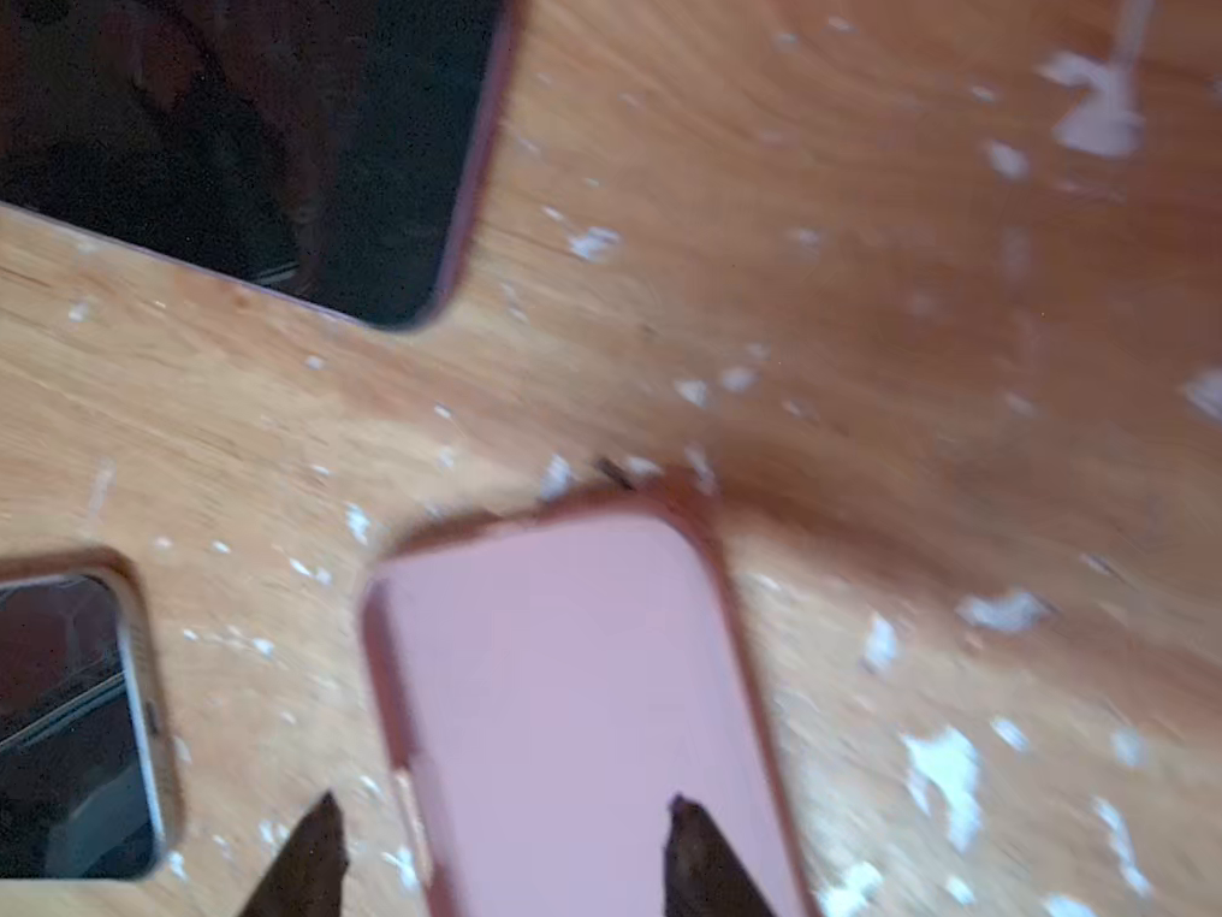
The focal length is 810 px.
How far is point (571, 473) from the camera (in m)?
0.158
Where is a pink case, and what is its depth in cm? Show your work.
Position in the image: (558, 672)
Edges: (422, 870), (774, 780)
Span in pixels = √((774 − 422)² + (870 − 780)²) = 363 px
True span ≈ 7.6 cm
Distance from the camera = focal length × true span ÷ span in pixels = 810 × 7.6 ÷ 363 = 17.0 cm
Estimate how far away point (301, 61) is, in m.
0.165
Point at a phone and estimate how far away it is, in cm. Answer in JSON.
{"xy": [206, 60], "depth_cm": 17.1}
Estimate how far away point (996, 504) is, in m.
0.136
